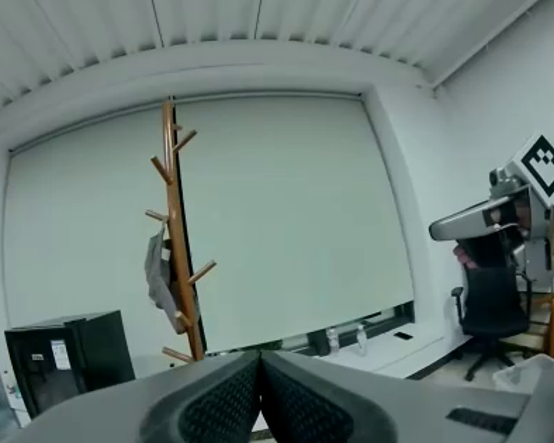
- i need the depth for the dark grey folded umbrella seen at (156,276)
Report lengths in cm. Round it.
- about 46 cm
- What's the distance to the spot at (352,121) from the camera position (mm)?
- about 1798 mm
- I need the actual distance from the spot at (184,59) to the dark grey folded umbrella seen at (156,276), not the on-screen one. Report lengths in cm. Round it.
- about 169 cm
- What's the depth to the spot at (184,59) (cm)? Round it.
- about 135 cm
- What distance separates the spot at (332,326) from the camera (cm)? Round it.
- about 139 cm
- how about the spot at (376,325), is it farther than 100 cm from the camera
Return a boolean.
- true
